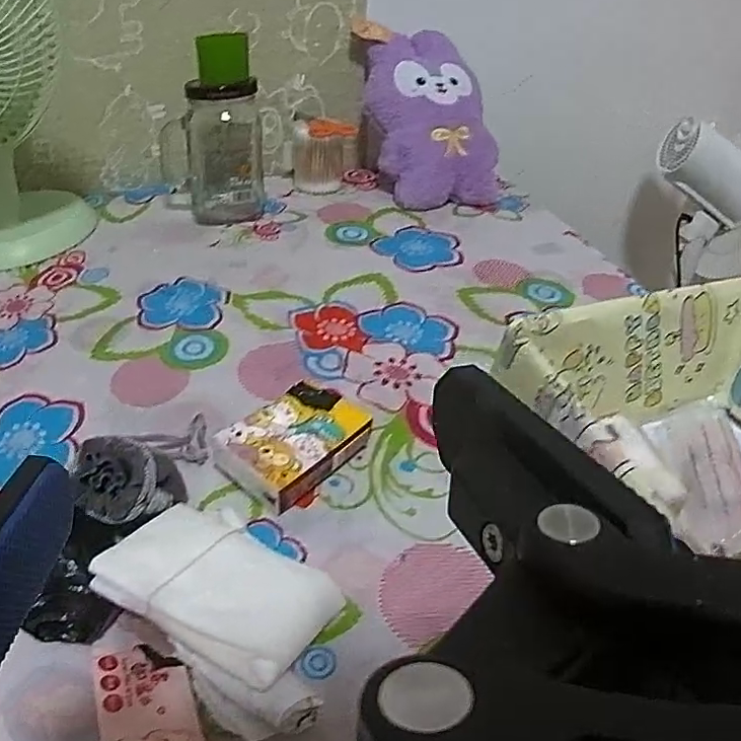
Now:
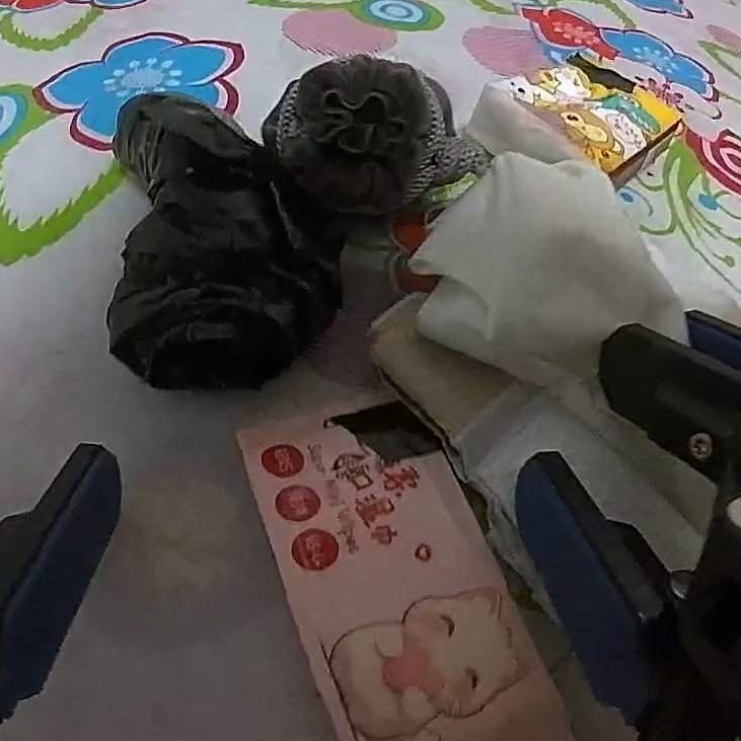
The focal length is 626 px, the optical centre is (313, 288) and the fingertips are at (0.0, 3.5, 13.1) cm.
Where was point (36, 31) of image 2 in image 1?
out of view
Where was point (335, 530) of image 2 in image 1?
[123, 696]
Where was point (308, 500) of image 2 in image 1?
[115, 681]
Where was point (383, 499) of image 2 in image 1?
[148, 685]
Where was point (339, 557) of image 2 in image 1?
[122, 707]
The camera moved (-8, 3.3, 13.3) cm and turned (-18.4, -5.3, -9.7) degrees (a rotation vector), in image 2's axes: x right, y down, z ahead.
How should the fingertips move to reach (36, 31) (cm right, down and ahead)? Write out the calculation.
Match in image 1: out of view, so can't triangulate
Depth ≈ 27.0 cm
Right of the camera ≈ -13.8 cm
Down from the camera ≈ -12.8 cm
Offset = (right, down, depth) - fingertips = (-13.8, -12.8, 27.0) - (0.0, 3.5, 13.1) = (-13.8, -16.3, 13.9) cm
Between the fingers? no
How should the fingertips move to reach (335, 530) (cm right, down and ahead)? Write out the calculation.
Match in image 1: (123, 696)
Lens distortion: too large to triangulate
Depth ≈ 11.5 cm
Right of the camera ≈ 0.4 cm
Down from the camera ≈ 4.7 cm
Offset = (right, down, depth) - fingertips = (0.4, 4.7, 11.5) - (0.0, 3.5, 13.1) = (0.4, 1.2, -1.6) cm
Between the fingers? yes
